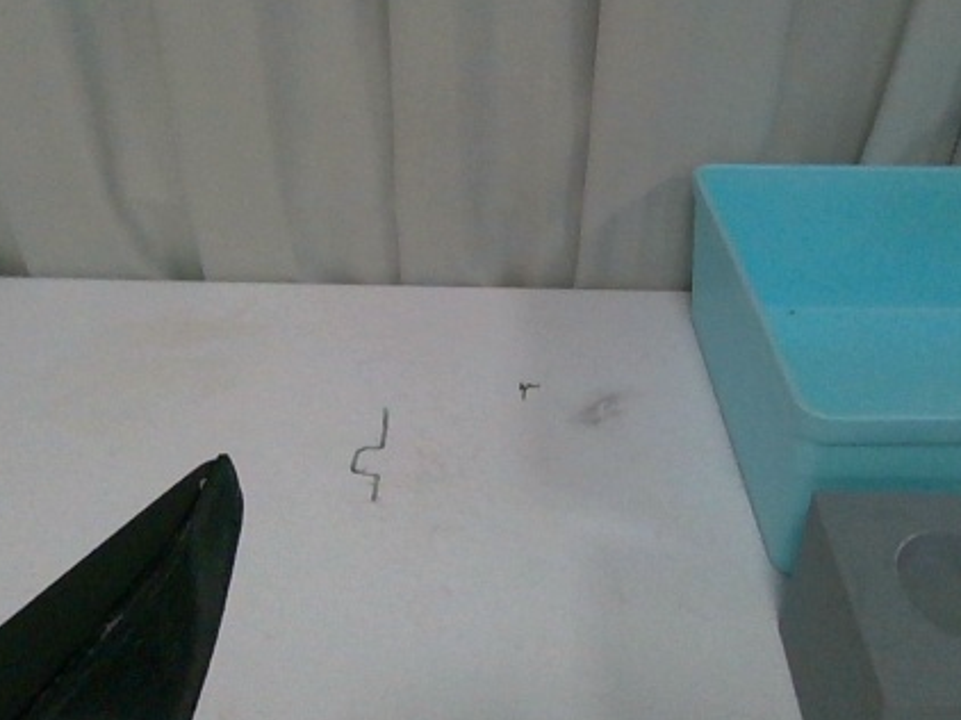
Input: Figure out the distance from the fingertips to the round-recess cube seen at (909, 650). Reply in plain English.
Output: It measures 9.6 in.
